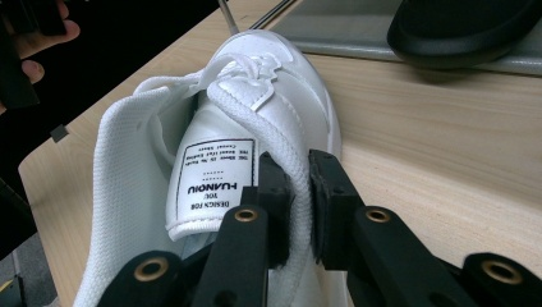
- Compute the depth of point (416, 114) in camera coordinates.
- 19.5 centimeters
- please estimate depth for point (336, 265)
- 7.7 centimeters
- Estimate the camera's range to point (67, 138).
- 37.9 centimeters
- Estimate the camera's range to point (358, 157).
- 18.9 centimeters
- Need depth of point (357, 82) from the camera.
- 24.0 centimeters
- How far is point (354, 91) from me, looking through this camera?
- 23.4 centimeters
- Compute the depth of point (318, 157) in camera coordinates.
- 10.1 centimeters
